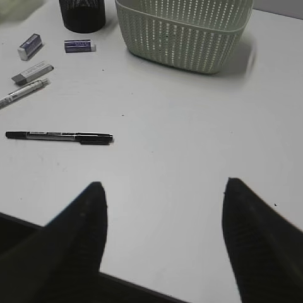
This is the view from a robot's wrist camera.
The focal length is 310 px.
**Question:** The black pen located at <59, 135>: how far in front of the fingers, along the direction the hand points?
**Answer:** 10.9 in.

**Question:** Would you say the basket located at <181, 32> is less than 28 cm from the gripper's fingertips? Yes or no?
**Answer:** No.

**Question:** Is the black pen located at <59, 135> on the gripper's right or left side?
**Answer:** Left.

